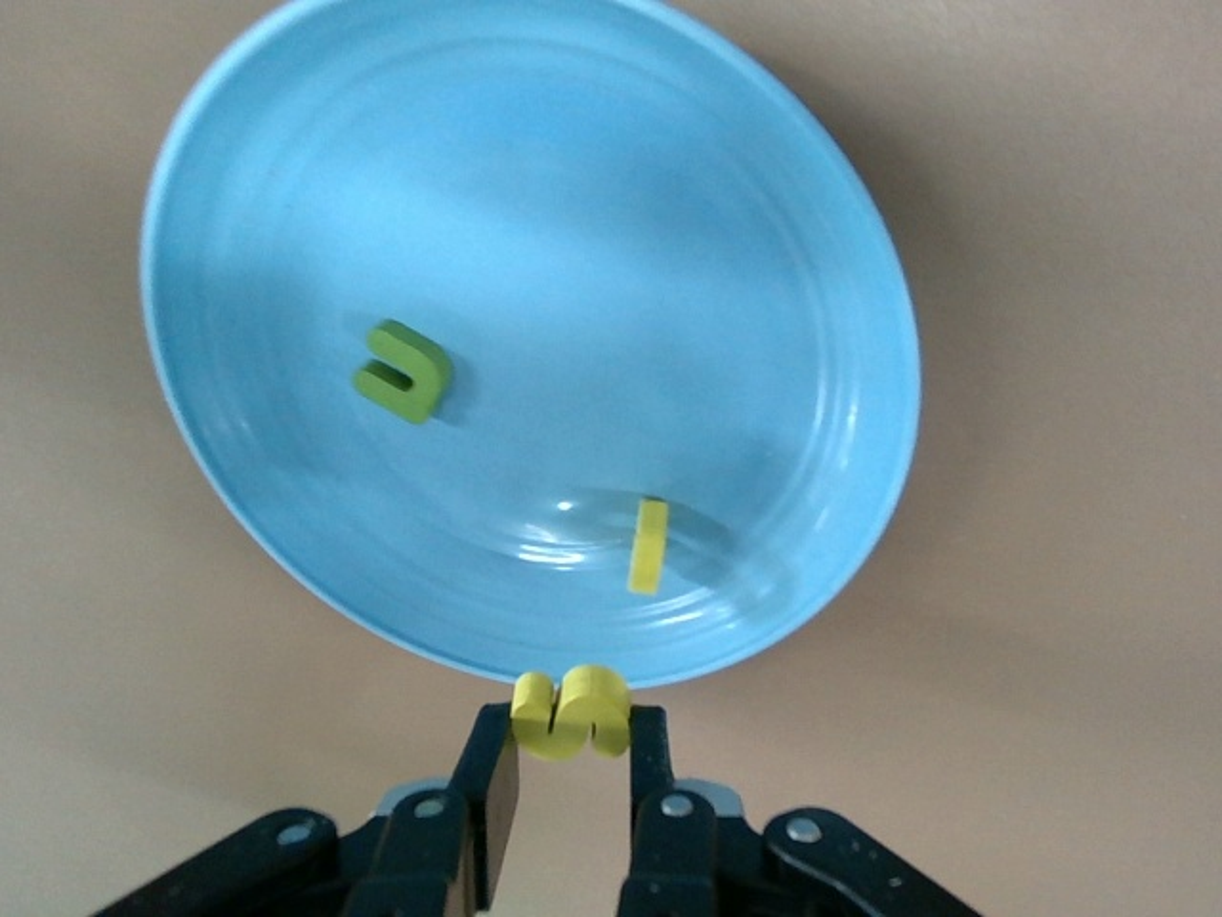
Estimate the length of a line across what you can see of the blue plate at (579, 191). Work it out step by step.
Actual span ~ 18.9 cm
Opposite edges: (151, 343), (915, 343)
Span in pixels = 915 - 151 = 764 px
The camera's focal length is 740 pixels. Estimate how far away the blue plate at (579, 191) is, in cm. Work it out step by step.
Distance = focal length * actual span / span in pixels = 740 * 18.9 / 764 = 18.3 cm
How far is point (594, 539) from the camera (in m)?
0.23
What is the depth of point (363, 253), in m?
0.19
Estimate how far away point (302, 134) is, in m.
0.17
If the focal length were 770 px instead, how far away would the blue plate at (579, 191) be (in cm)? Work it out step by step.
Distance = focal length * actual span / span in pixels = 770 * 18.9 / 764 = 19.0 cm
